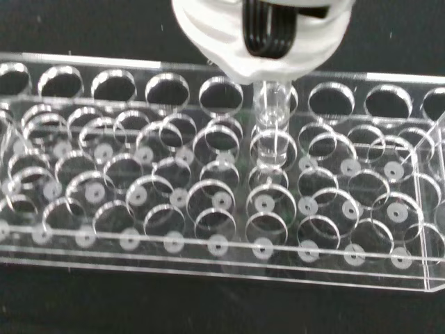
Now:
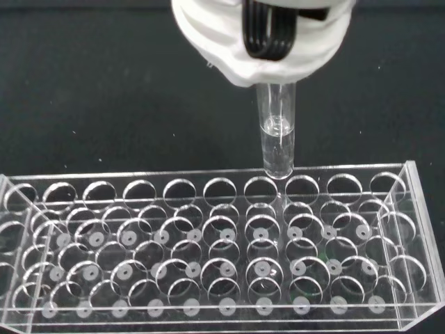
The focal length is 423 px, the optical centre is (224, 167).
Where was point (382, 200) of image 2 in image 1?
[426, 130]
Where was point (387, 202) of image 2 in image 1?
[433, 133]
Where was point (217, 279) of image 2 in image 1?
[208, 210]
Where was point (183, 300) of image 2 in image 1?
[164, 233]
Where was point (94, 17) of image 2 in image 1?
out of view
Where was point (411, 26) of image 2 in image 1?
out of view
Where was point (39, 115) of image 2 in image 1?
out of view
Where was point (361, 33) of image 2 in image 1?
out of view
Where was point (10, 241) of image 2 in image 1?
out of view
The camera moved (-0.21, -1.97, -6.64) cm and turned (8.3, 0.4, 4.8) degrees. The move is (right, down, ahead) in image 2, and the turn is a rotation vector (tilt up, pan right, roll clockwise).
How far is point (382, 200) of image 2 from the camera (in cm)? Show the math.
In image 1: (426, 130)
Lens distortion: small
Without the rotation = (426, 130) rotated by (-8.3, -0.4, -4.8) degrees = (420, 175)
Shift in x = 420 - 382 = 38 px
Pixels from centre = 420 - 224 = 196 px
Depth = (focal length * move right - pixels from centre * move ahead) / shift = (423 * (-0.21) - 196 * (-6.64)) / 38 = (-88.83 - (-1301.44)) / 38 = 1212.61 / 38 = 31.9 cm
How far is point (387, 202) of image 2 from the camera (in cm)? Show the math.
In image 1: (433, 133)
Lens distortion: small
Without the rotation = (433, 133) rotated by (-8.3, -0.4, -4.8) degrees = (428, 177)
Shift in x = 428 - 387 = 41 px
Pixels from centre = 428 - 224 = 204 px
Depth = (focal length * move right - pixels from centre * move ahead) / shift = (423 * (-0.21) - 204 * (-6.64)) / 41 = (-88.83 - (-1354.56)) / 41 = 1265.73 / 41 = 30.9 cm
